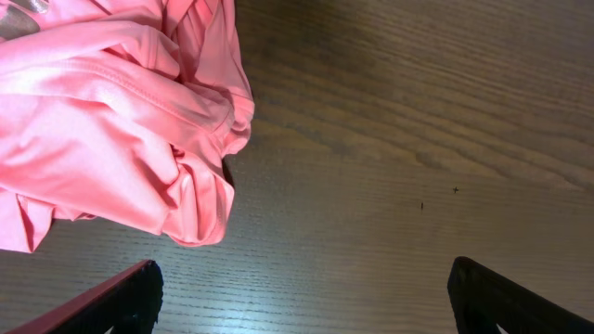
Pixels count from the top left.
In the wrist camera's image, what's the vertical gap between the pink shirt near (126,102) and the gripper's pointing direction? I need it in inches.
1.2 inches up
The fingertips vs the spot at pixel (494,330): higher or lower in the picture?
higher
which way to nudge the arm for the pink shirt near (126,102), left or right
left
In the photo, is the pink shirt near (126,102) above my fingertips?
yes
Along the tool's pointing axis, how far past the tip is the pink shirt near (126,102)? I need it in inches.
roughly 4.0 inches
